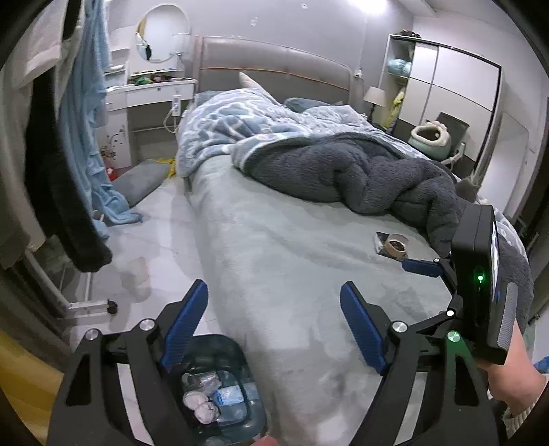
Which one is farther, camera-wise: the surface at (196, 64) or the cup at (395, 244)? surface at (196, 64)
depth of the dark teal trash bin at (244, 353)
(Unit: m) 0.312
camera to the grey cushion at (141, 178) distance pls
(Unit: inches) 44.6
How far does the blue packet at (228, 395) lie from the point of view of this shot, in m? 0.445
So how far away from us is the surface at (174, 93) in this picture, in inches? 43.3
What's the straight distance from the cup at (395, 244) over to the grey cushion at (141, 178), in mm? 1368
